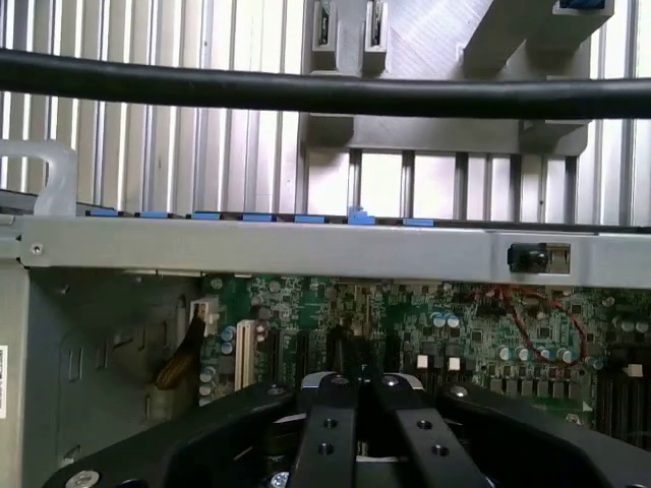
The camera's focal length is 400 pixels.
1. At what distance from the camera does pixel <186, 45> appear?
In camera coordinates, pixel <186, 45> has a depth of 30.6 centimetres.
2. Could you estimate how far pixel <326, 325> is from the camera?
Pixel <326, 325> has a depth from the camera of 28.1 centimetres.
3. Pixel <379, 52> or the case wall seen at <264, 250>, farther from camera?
Comparing how far pixel <379, 52> and the case wall seen at <264, 250> are from the camera, the farther is pixel <379, 52>.
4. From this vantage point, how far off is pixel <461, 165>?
From the viewpoint of this photo, pixel <461, 165> is 29.7 centimetres away.
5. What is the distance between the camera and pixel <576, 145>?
Looking through the camera, pixel <576, 145> is about 28.7 centimetres away.
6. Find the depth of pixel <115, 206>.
From the viewpoint of this photo, pixel <115, 206> is 30.9 centimetres away.
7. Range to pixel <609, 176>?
Measured from the camera, pixel <609, 176> is 29.2 centimetres away.
